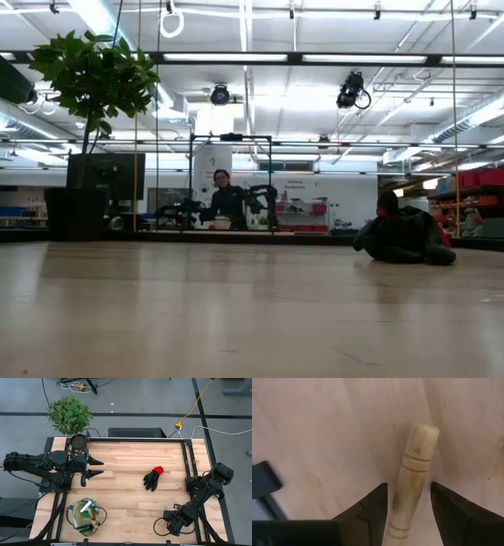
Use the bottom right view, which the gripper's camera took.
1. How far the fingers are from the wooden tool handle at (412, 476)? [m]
0.023 m
